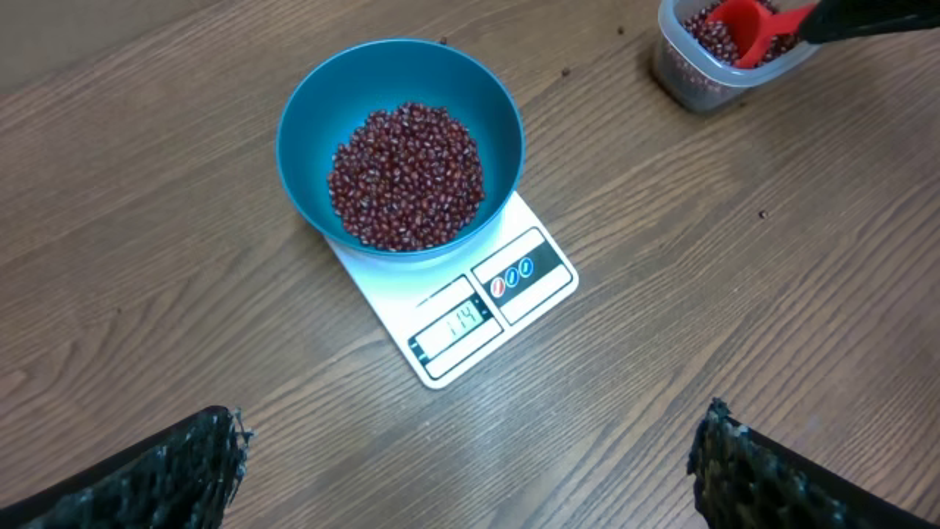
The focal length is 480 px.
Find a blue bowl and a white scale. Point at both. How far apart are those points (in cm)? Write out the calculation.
Blue bowl: at (384, 74), depth ≈ 36.6 cm
White scale: at (456, 301), depth ≈ 37.5 cm
Difference across the image ≈ 18.4 cm
Depth difference = 37.5 - 36.6 = 0.9 cm
Total distance = √(difference across the image² + depth difference²) = √(18.4² + 0.9²) = 18.4 cm
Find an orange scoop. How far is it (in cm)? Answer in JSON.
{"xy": [752, 22], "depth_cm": 41.6}
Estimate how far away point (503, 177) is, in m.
0.360
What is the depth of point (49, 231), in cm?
39.2
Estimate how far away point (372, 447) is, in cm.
35.7
